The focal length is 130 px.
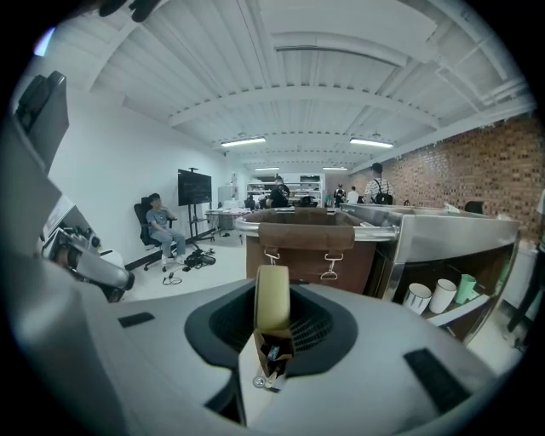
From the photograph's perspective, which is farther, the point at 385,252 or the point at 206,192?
the point at 206,192

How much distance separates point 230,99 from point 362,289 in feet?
9.988

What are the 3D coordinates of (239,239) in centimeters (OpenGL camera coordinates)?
(-93.6, -71.7, -357.7)

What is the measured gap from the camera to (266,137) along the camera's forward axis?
335.9 cm

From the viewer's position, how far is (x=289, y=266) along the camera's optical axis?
9.67 inches

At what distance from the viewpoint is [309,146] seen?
3.689 m

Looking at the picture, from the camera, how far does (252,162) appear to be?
4.774 metres

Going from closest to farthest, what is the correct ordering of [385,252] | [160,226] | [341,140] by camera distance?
1. [385,252]
2. [160,226]
3. [341,140]

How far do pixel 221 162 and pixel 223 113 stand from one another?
2.280 metres

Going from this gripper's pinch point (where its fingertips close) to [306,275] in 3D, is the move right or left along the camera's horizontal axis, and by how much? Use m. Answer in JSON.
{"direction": "right", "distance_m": 0.077}

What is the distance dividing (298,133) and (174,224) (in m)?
3.919

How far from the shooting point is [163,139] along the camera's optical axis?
2.178 metres

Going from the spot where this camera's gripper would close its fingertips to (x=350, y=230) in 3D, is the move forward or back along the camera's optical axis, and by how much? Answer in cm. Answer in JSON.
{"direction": "forward", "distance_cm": 7.6}

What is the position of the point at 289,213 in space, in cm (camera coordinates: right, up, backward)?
(8.4, 0.8, -62.5)

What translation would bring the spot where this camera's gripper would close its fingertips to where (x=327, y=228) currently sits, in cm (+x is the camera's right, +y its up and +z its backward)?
(9.6, 3.1, -8.8)

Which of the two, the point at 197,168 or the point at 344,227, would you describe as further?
the point at 197,168

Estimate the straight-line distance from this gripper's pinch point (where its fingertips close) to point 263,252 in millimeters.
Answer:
164

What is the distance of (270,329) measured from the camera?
0.074 metres

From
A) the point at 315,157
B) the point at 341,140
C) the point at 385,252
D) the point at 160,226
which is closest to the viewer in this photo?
the point at 385,252

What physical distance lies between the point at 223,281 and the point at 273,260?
1.969 metres

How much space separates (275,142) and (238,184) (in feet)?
7.152

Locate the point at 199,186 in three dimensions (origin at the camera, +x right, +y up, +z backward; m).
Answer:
(-2.044, 0.813, -3.274)

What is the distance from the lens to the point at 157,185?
7.125 feet

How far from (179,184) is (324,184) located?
446.4 centimetres

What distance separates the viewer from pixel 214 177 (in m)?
4.072

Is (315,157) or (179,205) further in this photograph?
(315,157)

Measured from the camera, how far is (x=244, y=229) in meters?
0.245
